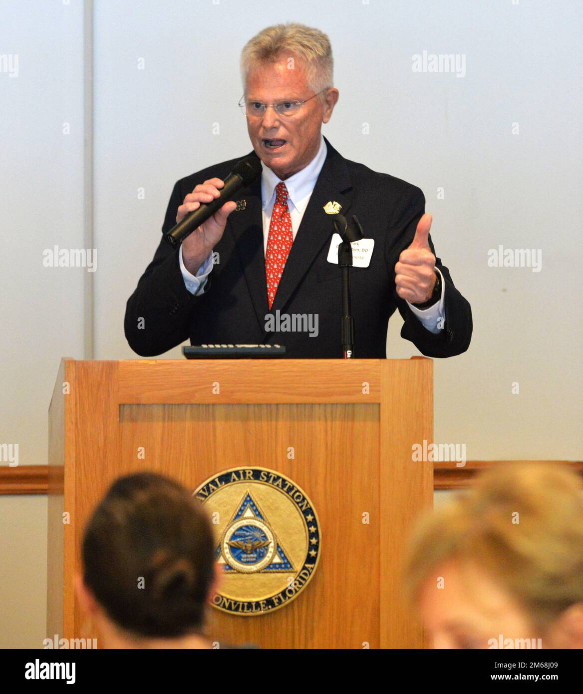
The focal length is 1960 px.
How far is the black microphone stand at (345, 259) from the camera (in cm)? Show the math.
Edges: (343, 214), (351, 358)
Real size ≈ 32.1 cm
Size in the image = √((351 − 343)² + (358 − 214)²) = 144 px
Depth = focal length × real size / size in the image = 1960 × 32.1 / 144 = 436.9 cm
